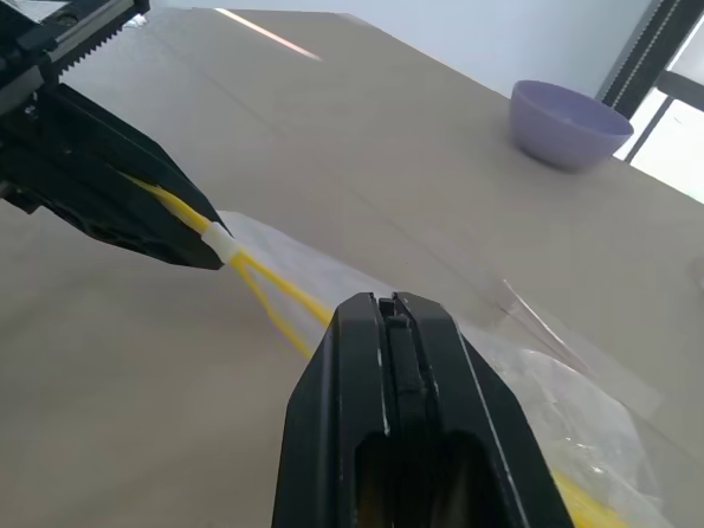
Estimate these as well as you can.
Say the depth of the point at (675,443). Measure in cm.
24.0
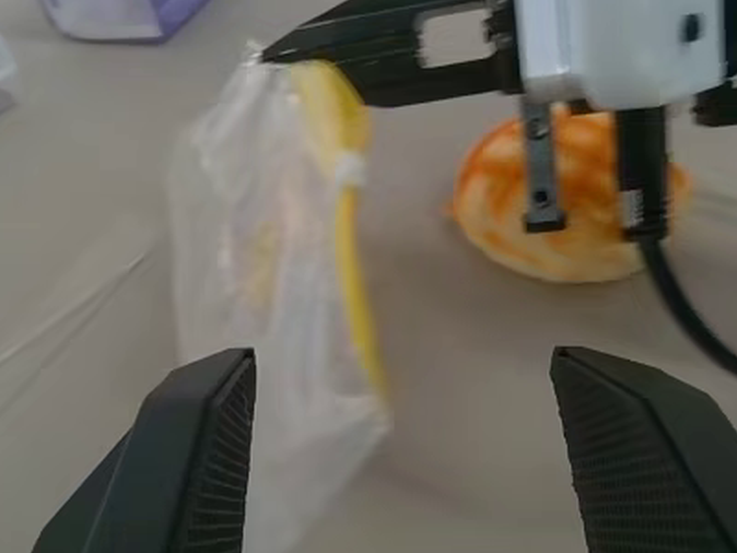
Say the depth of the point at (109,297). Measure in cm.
31.5
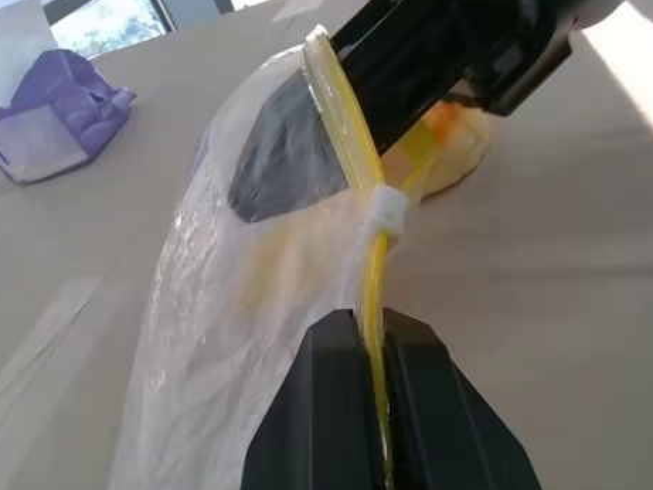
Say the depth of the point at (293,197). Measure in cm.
14.6
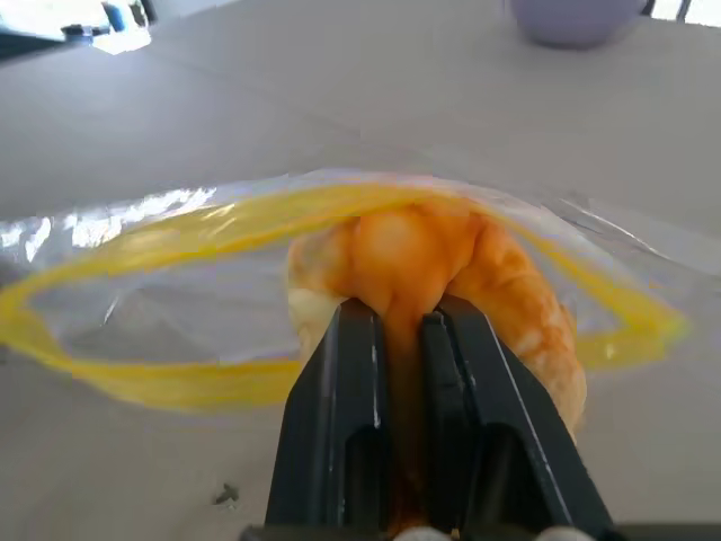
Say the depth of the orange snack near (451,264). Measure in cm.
9.0
